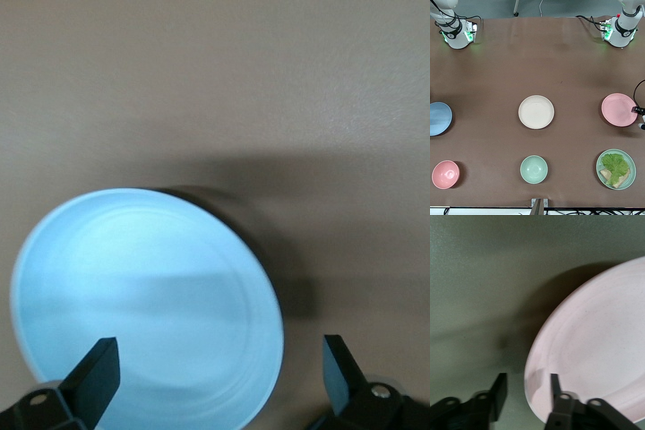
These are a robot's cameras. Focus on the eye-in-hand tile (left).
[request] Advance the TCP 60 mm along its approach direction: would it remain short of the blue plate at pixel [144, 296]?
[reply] Yes.
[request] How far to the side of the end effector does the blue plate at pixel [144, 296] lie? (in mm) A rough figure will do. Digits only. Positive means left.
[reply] 64
